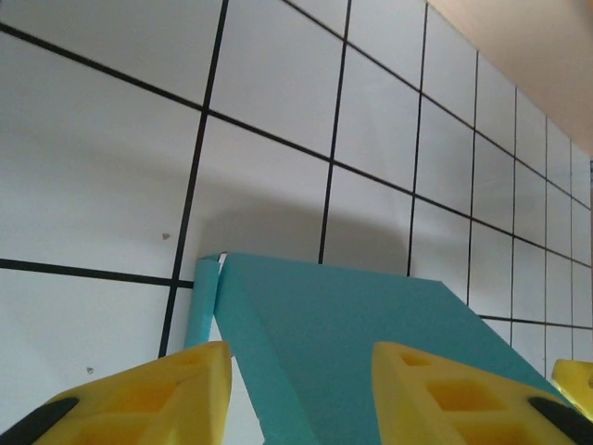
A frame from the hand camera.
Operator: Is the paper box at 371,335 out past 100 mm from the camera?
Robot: Yep.
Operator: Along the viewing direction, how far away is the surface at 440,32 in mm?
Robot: 371 mm.
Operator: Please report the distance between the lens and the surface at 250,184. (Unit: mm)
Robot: 228 mm.
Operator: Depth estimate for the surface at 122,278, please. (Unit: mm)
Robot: 181 mm.
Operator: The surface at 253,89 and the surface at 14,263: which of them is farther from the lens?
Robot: The surface at 253,89.
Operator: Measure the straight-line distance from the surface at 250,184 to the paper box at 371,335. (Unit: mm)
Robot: 113 mm.
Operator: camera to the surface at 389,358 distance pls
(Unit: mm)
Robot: 78 mm.
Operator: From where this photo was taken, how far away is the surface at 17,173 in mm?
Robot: 158 mm.
